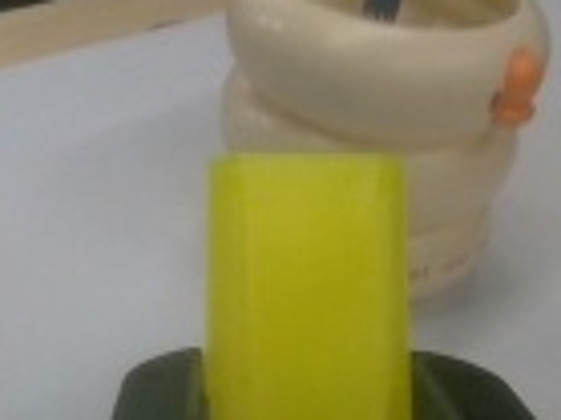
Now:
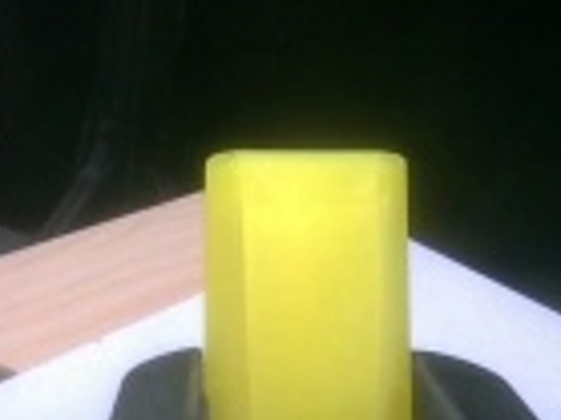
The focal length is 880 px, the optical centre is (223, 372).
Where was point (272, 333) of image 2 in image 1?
moved
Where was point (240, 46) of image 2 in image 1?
out of view
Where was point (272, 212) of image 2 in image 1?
moved
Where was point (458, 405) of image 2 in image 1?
on the gripper
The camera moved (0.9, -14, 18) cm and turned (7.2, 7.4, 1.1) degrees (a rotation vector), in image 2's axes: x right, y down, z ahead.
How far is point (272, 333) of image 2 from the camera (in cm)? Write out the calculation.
In image 1: it moved, so can't triangulate
Estimated depth ≈ 9.8 cm
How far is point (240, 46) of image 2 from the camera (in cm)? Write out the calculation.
In image 1: out of view, so can't triangulate
Estimated depth ≈ 110.9 cm
